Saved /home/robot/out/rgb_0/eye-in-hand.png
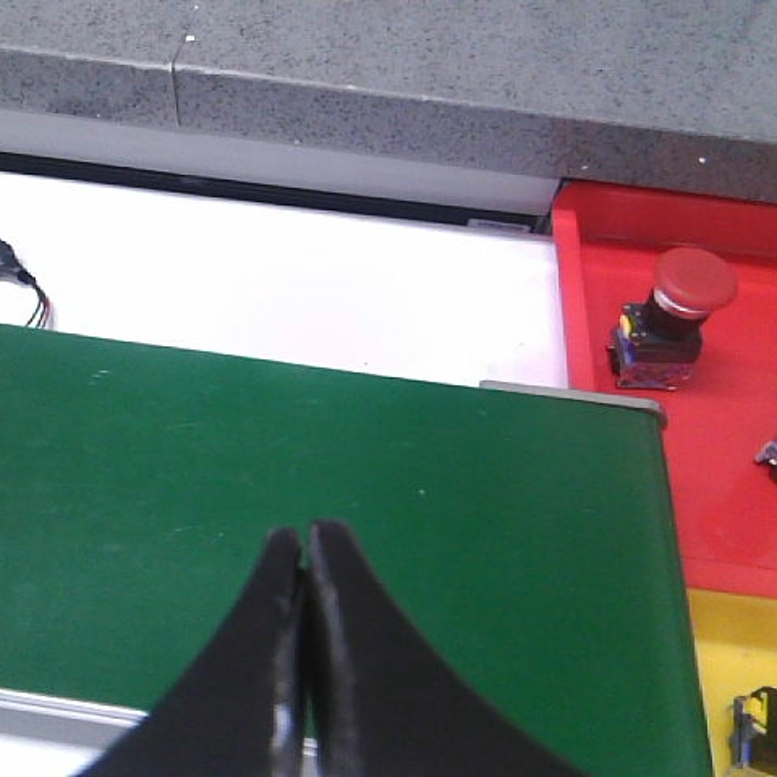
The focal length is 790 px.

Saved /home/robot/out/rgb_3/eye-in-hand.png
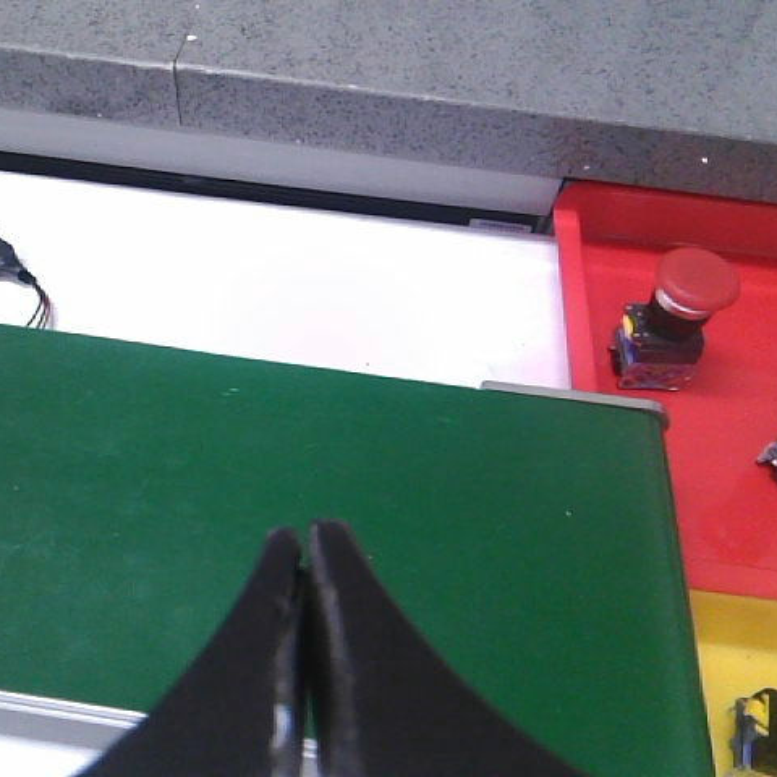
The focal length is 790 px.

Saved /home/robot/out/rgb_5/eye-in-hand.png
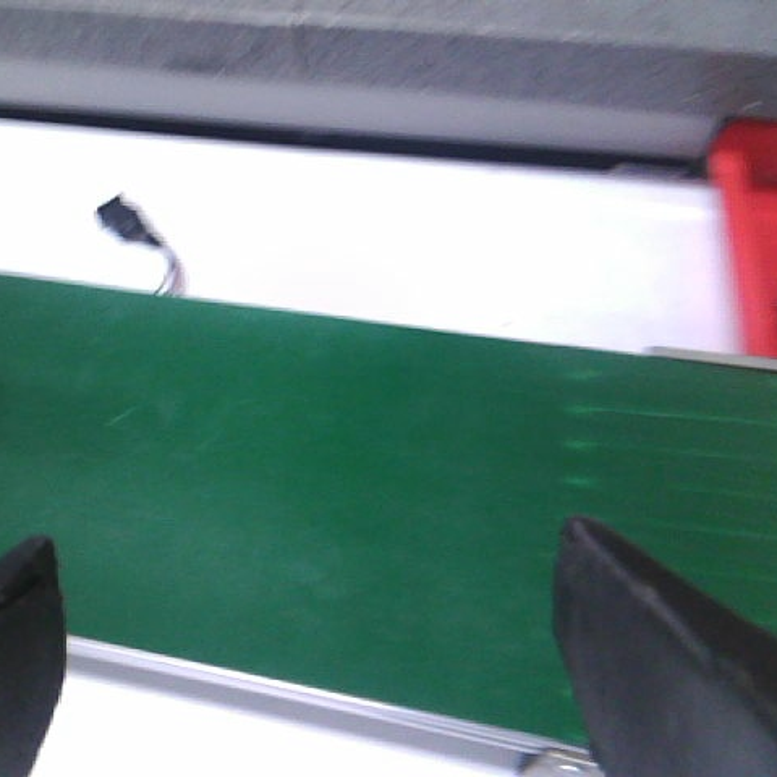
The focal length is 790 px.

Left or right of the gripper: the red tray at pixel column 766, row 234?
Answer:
right
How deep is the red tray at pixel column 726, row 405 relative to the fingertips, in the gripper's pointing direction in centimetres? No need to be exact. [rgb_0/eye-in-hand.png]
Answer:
28
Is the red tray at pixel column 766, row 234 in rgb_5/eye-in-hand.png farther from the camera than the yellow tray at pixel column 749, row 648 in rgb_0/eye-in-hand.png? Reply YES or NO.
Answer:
YES
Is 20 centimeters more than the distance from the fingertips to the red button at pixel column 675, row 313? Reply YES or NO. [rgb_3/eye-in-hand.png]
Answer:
NO
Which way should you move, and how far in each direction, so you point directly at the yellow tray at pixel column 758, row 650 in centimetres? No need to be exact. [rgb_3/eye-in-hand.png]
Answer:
right 19 and down 15
